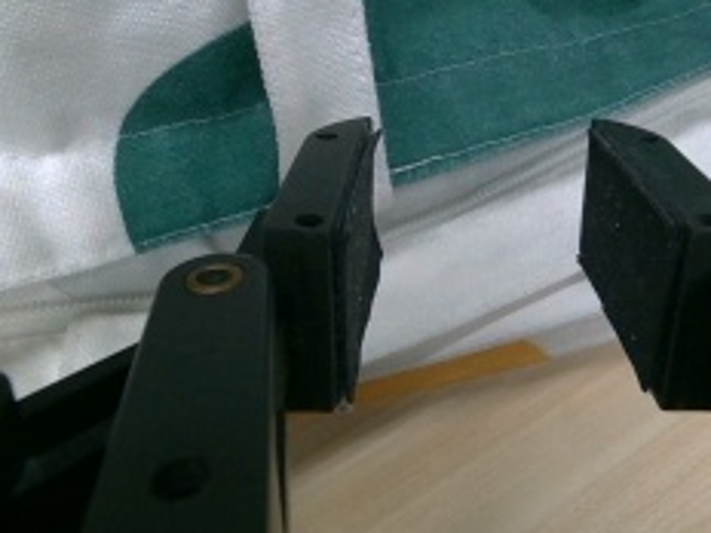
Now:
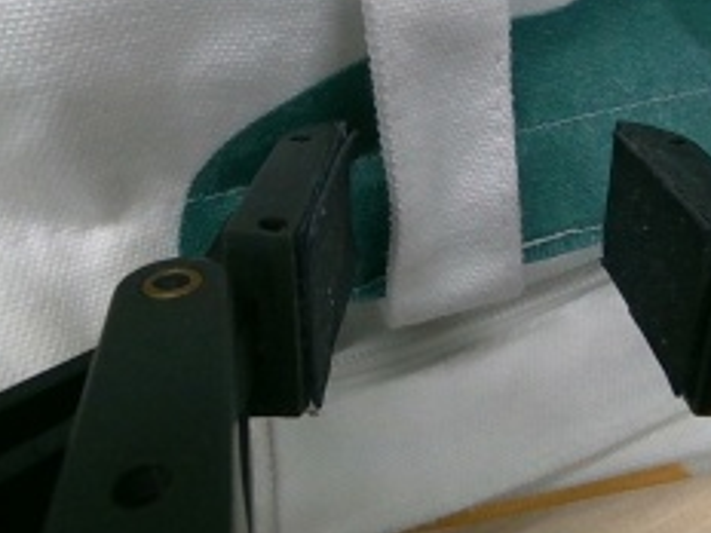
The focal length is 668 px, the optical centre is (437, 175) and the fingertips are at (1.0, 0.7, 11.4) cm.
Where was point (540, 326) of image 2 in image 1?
[421, 242]
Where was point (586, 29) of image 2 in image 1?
[442, 0]
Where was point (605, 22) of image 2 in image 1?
out of view
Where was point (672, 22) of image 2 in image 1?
out of view
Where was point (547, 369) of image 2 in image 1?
[424, 272]
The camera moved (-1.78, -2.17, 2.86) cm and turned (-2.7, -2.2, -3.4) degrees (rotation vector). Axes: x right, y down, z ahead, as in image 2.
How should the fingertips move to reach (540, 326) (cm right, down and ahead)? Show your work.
In image 1: (421, 242)
Lens distortion: small
With the camera's turn undone = (421, 242) rotated by (2.7, 2.2, 3.4) degrees = (444, 210)
Disparity in y = 210 - 326 = -116 px
Pixels from centre = 210 - 175 = 35 px
Depth = (focal length · move down - pixels from centre · move ahead) / disparity = (668 · (-2.17) - 35 · 2.86) / (-116) = (-1449.56 - 100.1) / (-116) = -1549.66 / (-116) = 13.4 cm
Right of the camera = (x - centre x) · depth / focal length = (540 - 437) · 13.4 / 668 = 2.1 cm
Down from the camera = (y - centre y) · depth / focal length = (326 - 175) · 13.4 / 668 = 3.0 cm
From the fingertips = (right, down, depth) - fingertips = (2.1, 3.0, 13.4) - (1.0, 0.7, 11.4) = (1.1, 2.3, 2.0) cm
Between the fingers? no
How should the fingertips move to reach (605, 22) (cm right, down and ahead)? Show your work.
In image 1: out of view, so can't triangulate
Estimated depth ≈ 13.7 cm
Right of the camera = (x - centre x) · depth / focal length = (605 - 437) · 13.7 / 668 = 3.4 cm
Down from the camera = (y - centre y) · depth / focal length = (22 - 175) · 13.7 / 668 = -3.1 cm
From the fingertips = (right, down, depth) - fingertips = (3.4, -3.1, 13.7) - (1.0, 0.7, 11.4) = (2.4, -3.8, 2.3) cm
Between the fingers? no
